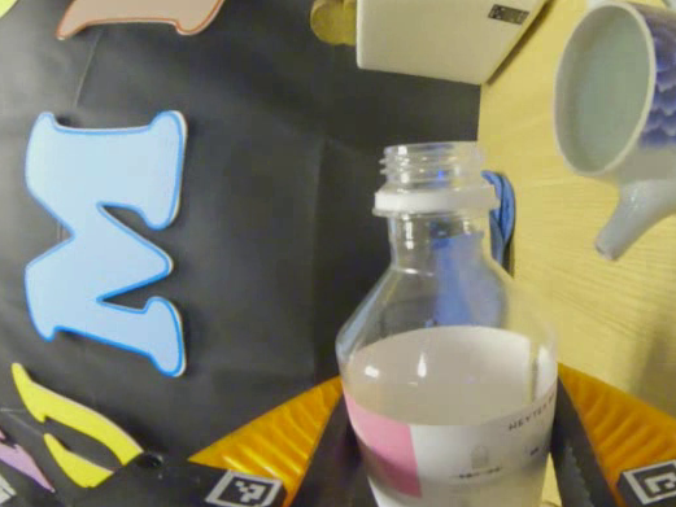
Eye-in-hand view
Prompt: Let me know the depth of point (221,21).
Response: about 45.5 centimeters

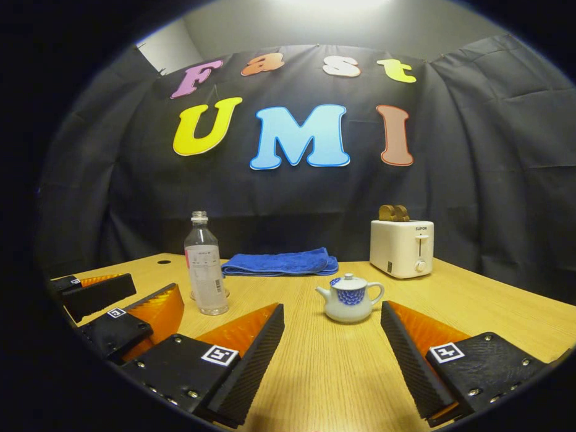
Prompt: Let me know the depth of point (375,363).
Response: about 15.3 centimeters

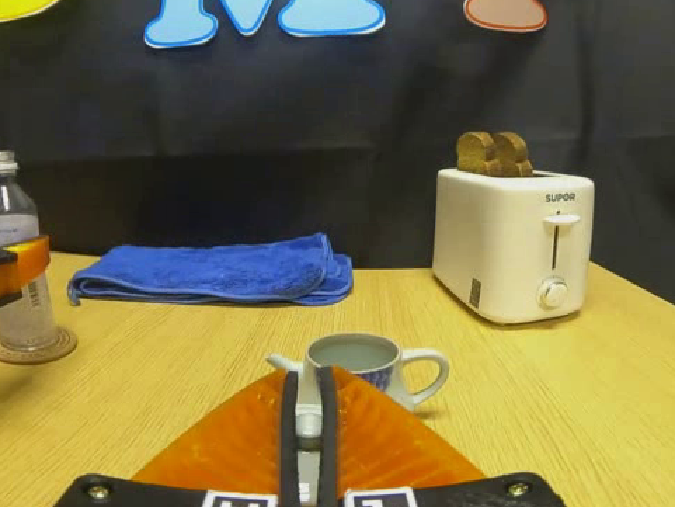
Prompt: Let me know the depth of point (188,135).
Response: about 59.0 centimeters

